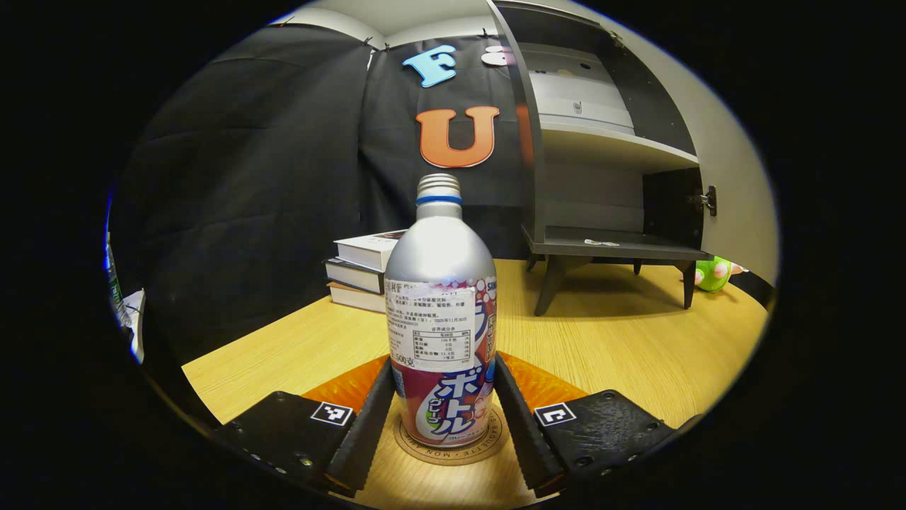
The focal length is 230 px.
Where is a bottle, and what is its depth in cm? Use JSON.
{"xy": [442, 271], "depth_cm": 9.4}
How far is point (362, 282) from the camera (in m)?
0.37
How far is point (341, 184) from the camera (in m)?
0.70
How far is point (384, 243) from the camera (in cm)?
40.0
